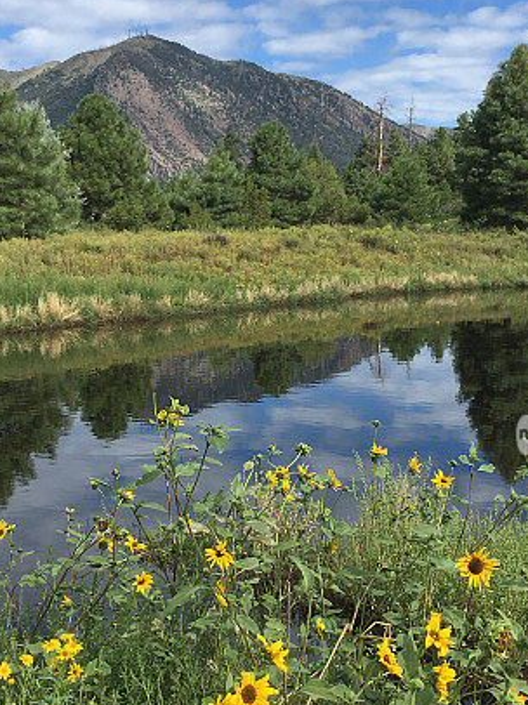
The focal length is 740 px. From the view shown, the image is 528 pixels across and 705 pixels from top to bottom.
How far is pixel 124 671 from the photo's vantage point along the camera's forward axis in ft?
11.5

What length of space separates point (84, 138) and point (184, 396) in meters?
33.8

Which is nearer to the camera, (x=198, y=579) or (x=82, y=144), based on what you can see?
(x=198, y=579)

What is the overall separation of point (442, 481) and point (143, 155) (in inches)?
1712

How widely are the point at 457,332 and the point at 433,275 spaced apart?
1201 centimetres

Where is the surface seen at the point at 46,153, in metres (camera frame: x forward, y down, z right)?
(33.27, -8.34, -9.24)

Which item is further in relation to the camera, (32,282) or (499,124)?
(499,124)

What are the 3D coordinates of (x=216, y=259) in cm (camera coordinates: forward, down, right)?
(3048, -362, -187)

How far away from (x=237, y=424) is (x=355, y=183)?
175 feet

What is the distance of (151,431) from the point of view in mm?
11131

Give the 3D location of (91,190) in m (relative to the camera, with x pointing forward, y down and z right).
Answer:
(43.22, -8.89, -9.59)

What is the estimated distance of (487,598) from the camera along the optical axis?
15.1 ft

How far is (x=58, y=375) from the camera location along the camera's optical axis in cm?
1495

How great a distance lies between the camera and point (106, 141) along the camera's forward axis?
43.9 metres

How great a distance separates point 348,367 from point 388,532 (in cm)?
1196

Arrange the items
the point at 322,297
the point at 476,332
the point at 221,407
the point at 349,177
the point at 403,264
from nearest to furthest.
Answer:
the point at 221,407 → the point at 476,332 → the point at 322,297 → the point at 403,264 → the point at 349,177

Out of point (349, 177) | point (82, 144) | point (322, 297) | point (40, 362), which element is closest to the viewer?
point (40, 362)

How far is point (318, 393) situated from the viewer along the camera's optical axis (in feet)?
46.8

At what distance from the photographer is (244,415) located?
1226 centimetres

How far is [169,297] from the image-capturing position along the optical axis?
23.9 meters

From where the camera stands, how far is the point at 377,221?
49.0 meters

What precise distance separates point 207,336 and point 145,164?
88.4 ft

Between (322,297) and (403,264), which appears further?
(403,264)
